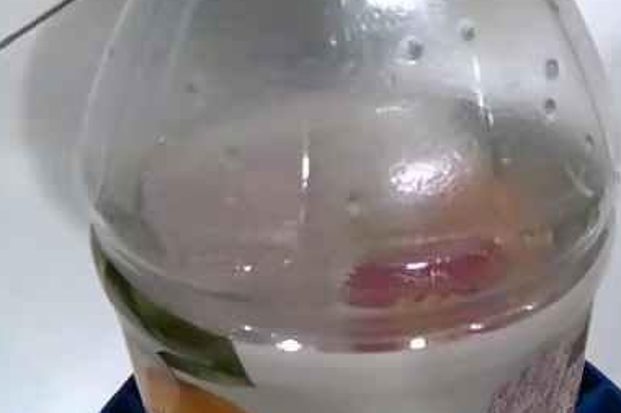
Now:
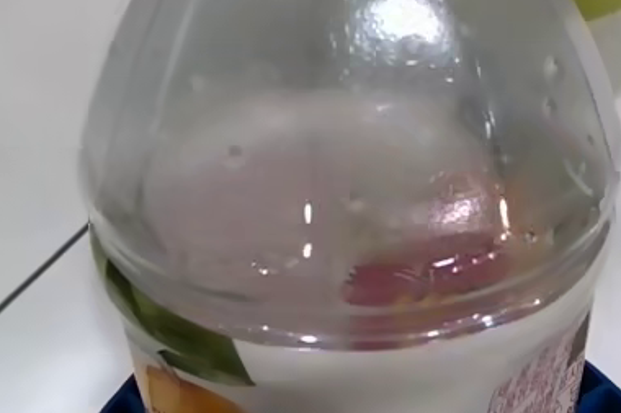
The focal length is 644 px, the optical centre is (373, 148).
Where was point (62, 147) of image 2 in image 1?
out of view
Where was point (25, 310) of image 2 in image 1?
out of view
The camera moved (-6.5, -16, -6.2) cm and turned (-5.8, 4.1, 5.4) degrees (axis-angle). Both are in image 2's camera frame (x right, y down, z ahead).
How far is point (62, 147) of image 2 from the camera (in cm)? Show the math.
In image 1: out of view, so can't triangulate
Estimated depth ≈ 47.8 cm
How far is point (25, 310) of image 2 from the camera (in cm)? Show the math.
In image 1: out of view, so can't triangulate
Estimated depth ≈ 45.8 cm
